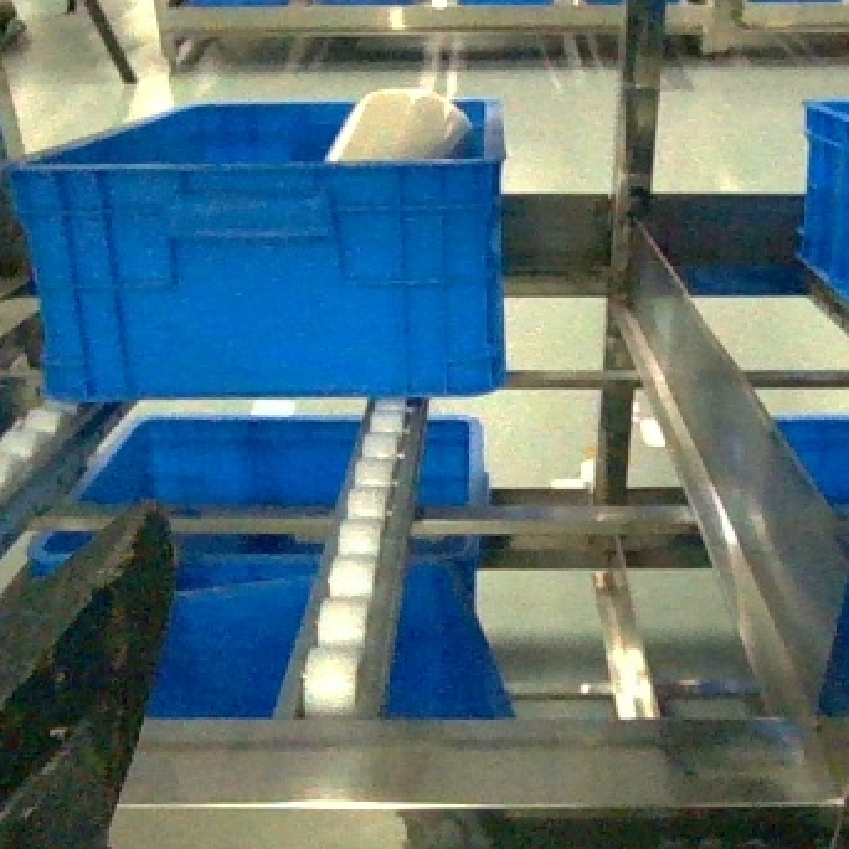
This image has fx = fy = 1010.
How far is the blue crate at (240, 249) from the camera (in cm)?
65.7
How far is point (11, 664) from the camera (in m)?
0.074
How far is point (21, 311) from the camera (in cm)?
101.3
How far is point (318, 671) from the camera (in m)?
0.432
